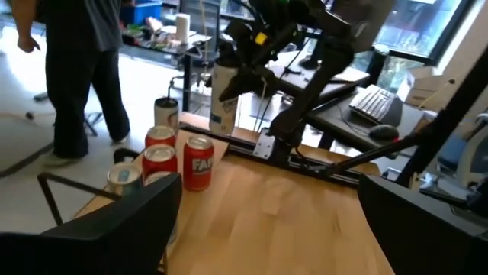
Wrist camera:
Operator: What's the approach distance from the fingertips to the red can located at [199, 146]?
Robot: 37.9 cm
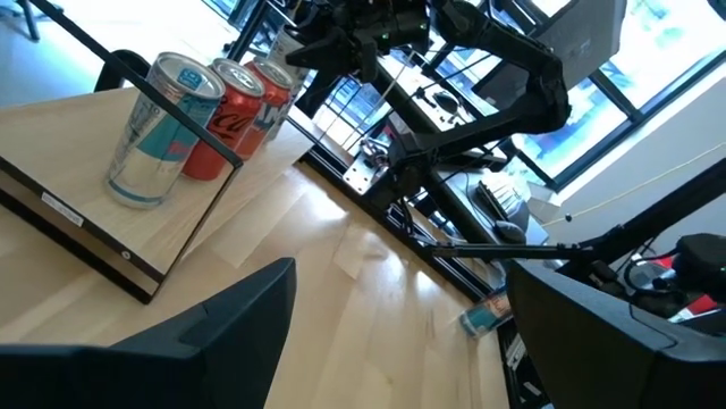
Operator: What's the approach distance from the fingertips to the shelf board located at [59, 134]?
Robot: 23.2 cm
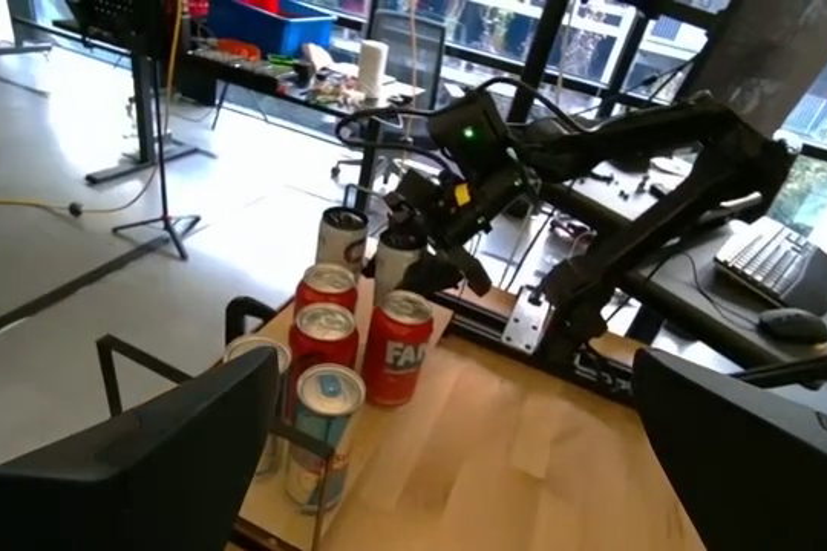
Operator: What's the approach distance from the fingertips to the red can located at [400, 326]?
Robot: 34.8 cm
